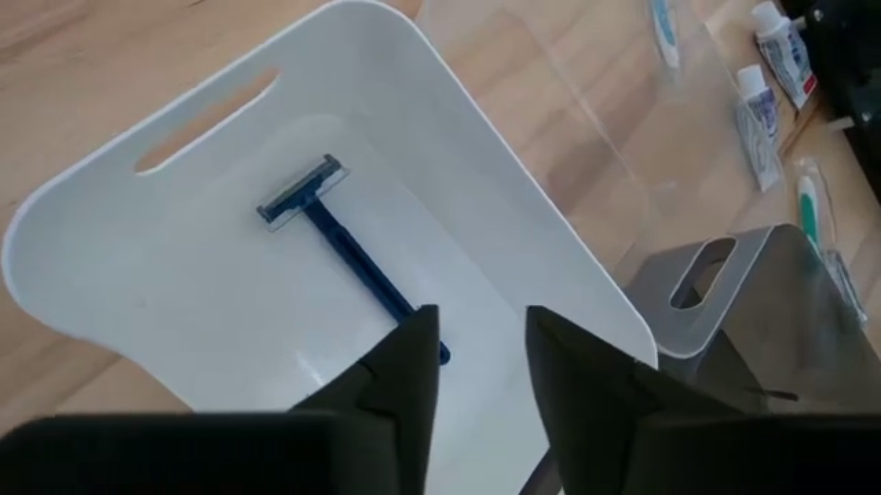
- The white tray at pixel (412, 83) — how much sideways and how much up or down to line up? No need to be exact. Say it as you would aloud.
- One inch left, two inches up.
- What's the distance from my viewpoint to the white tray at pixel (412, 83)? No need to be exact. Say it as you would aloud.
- Seven inches.
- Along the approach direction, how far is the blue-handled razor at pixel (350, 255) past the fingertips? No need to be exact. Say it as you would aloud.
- Four inches.
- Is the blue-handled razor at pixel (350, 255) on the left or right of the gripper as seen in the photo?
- Left.
